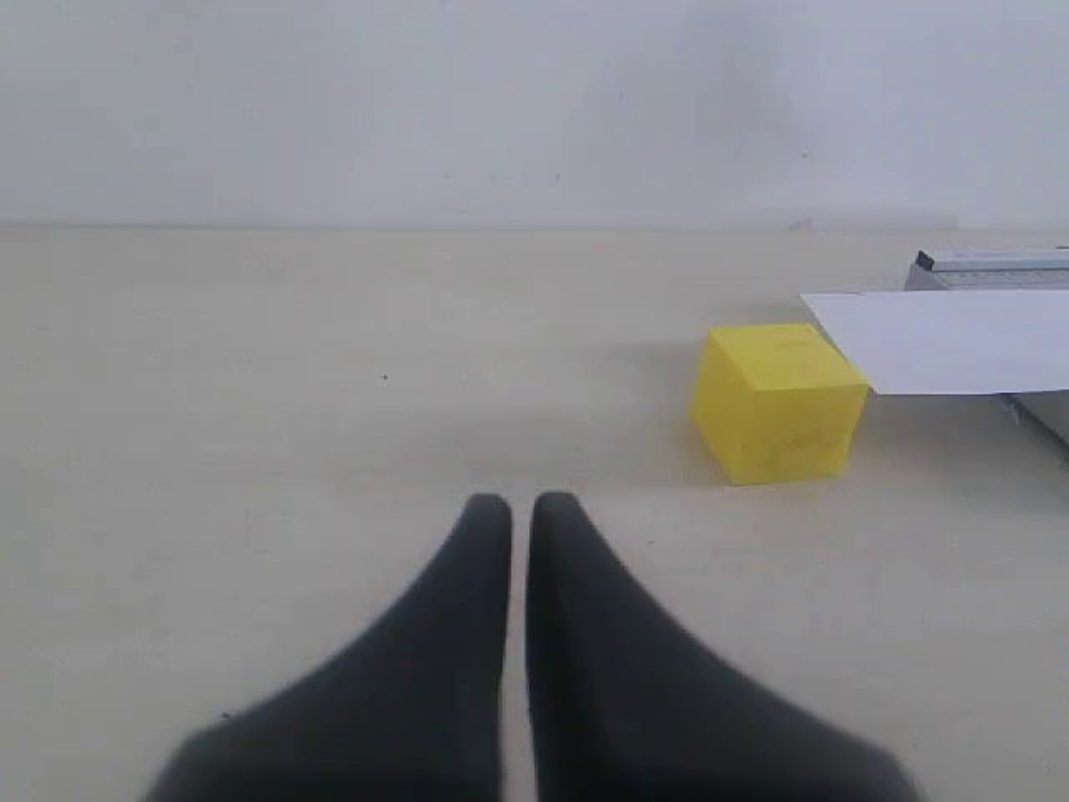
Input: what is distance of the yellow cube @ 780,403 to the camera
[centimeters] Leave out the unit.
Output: 39
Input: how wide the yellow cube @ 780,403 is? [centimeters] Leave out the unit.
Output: 9
